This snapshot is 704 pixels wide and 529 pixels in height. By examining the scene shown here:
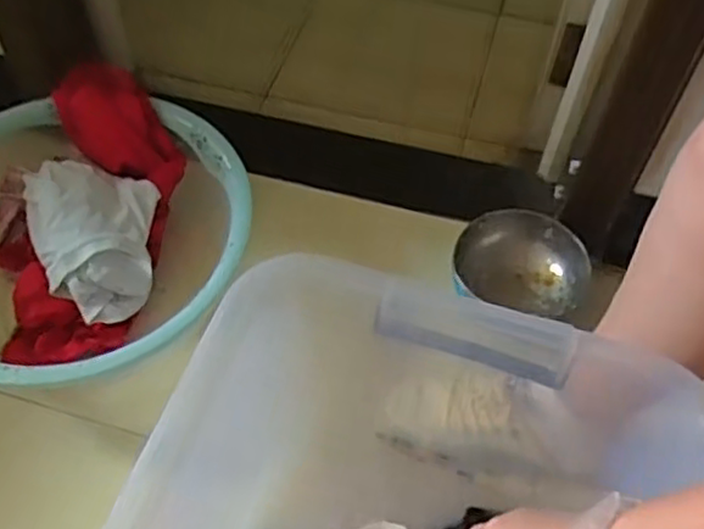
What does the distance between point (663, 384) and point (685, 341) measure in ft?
0.108

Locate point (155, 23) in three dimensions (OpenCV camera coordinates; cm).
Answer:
(-27.6, -33.7, 104.6)

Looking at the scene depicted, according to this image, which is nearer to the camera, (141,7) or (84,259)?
(84,259)

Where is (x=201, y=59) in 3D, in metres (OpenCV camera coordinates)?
(-0.216, -0.295, 1.074)

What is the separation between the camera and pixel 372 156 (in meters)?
1.066

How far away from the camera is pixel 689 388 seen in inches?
20.17

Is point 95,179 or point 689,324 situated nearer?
point 689,324

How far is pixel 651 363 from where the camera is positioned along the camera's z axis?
1.705 feet

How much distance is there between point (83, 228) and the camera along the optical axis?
78.5cm

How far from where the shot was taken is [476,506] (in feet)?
2.283

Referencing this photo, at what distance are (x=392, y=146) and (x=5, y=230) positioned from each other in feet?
1.673

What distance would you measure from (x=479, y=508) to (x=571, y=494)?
8.9 centimetres

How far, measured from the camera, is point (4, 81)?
0.950 metres

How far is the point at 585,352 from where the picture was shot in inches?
21.40

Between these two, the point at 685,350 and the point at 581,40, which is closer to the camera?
the point at 685,350

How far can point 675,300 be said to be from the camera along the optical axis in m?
0.518

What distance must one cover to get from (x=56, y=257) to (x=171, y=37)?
41.3cm

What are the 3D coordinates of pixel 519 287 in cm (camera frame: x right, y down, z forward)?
(19.3, 2.6, 88.0)

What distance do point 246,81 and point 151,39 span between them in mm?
145

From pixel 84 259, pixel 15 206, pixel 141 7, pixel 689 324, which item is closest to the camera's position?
pixel 689 324

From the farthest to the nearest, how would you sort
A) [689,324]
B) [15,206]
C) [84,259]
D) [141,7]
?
[141,7]
[15,206]
[84,259]
[689,324]

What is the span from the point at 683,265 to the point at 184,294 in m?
0.560

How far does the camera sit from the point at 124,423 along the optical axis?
78.8 centimetres
